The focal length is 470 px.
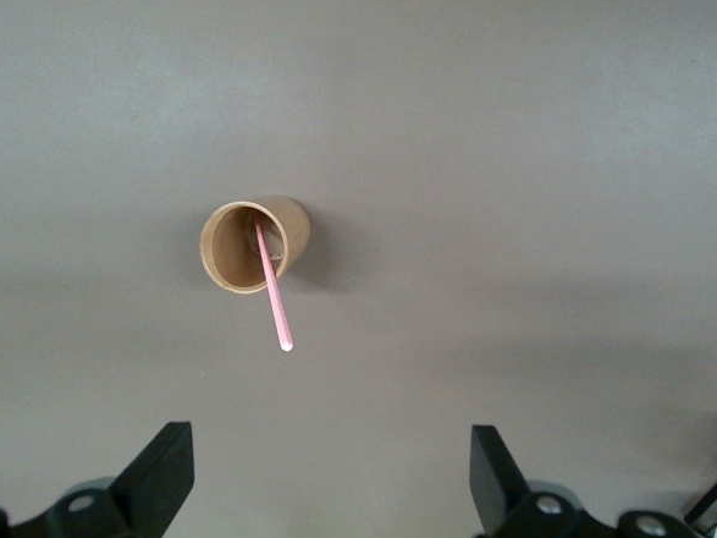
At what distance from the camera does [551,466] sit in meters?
0.58

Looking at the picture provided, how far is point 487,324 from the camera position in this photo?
549mm

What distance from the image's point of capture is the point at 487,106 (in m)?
0.50

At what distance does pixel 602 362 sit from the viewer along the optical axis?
551mm

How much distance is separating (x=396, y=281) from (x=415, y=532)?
33.7 cm

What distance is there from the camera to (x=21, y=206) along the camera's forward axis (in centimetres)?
55.1

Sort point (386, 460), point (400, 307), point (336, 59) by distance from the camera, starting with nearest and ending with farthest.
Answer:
point (336, 59) → point (400, 307) → point (386, 460)

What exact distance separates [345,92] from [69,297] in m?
0.41

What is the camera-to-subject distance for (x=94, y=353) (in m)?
0.58

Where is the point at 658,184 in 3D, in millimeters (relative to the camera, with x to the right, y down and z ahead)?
(329, -93, 505)

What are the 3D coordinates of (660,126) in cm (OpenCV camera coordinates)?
(32.3, -15.2, 49.3)

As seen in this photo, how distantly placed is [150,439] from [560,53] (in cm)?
66.0

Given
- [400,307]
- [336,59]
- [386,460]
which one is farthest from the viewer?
[386,460]

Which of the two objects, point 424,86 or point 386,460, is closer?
point 424,86

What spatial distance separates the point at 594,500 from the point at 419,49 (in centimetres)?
58.2

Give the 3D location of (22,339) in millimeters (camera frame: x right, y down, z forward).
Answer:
(-413, 86, 586)

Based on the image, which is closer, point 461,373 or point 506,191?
point 506,191

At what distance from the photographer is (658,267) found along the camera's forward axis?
0.52 metres

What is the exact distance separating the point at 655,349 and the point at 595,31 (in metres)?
0.36

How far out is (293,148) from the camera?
520 mm

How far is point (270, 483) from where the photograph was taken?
61.0 centimetres
